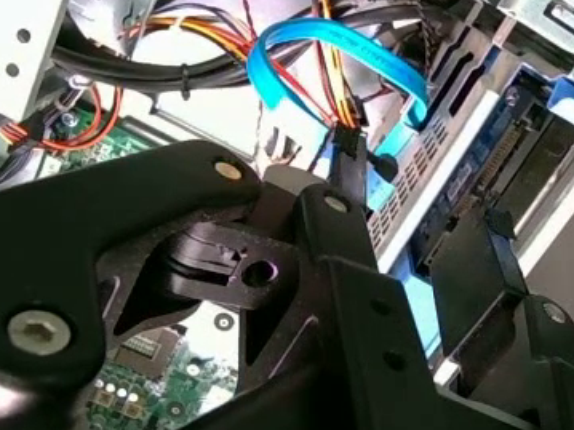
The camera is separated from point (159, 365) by 39.6 cm.
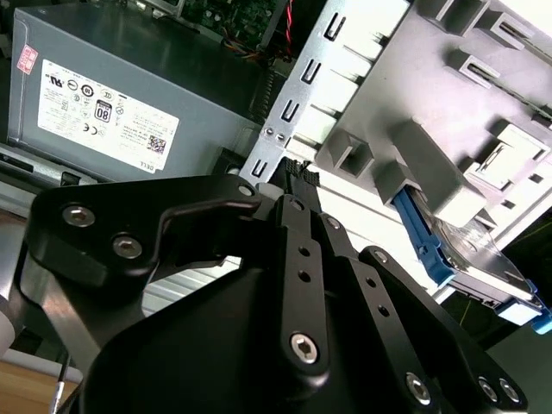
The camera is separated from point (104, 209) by 7.8 cm.
